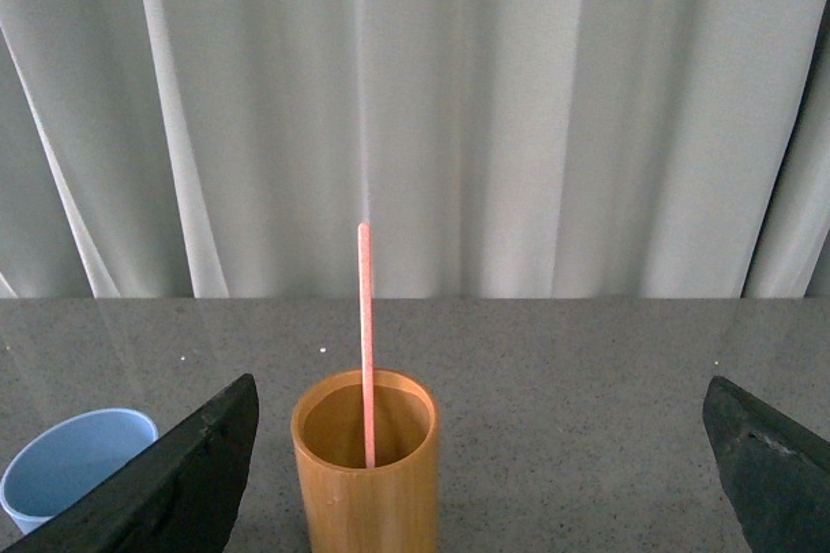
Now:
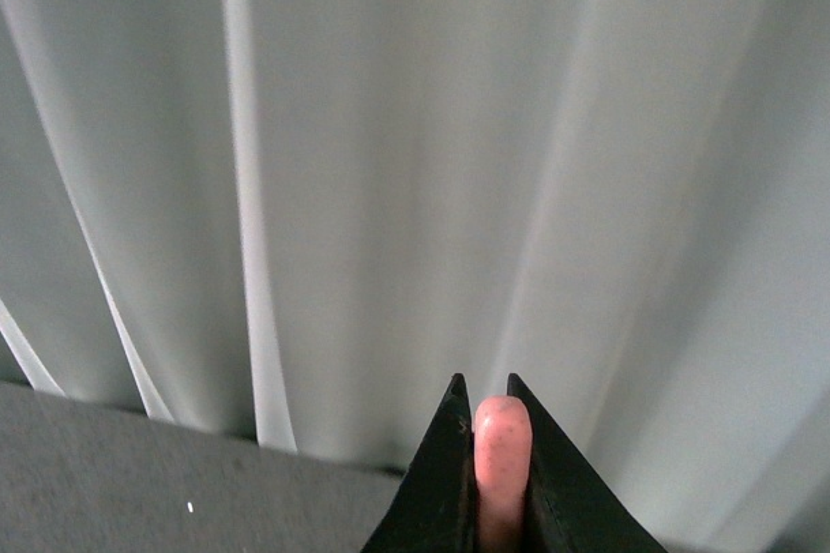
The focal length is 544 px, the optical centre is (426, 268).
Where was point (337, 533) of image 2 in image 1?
[268, 330]
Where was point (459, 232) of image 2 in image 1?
[316, 52]
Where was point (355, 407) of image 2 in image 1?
[268, 232]
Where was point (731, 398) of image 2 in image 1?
[523, 140]
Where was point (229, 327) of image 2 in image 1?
[157, 186]
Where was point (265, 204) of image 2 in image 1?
[172, 36]
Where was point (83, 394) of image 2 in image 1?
[33, 291]
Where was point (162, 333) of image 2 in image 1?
[102, 191]
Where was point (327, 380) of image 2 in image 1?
[241, 204]
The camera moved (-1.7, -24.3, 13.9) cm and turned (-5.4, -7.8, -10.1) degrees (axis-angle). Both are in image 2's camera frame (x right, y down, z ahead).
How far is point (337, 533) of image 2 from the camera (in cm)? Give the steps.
In image 1: (268, 330)
Lens distortion: small
Corrected for the turn = (268, 330) rotated by (5.4, 7.8, 10.1) degrees = (342, 256)
Parallax in y = 256 - 533 = -277 px
Pixels from centre = 256 - 268 = -12 px
Depth = (focal length * move down - pixels from centre * move ahead) / parallax = (544 * (-24.3) - (-12) * 13.9) / (-277) = (-13219.2 - (-166.8)) / (-277) = -13052.4 / (-277) = 47.1 cm
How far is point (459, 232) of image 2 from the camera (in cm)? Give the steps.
In image 1: (316, 52)
Lens distortion: small
Corrected for the turn = (316, 52) rotated by (5.4, 7.8, 10.1) degrees = (433, -16)
Parallax in y = -16 - 232 = -248 px
Pixels from centre = -16 - 268 = -284 px
Depth = (focal length * move down - pixels from centre * move ahead) / parallax = (544 * (-24.3) - (-284) * 13.9) / (-248) = (-13219.2 - (-3947.6)) / (-248) = -9271.6 / (-248) = 37.4 cm
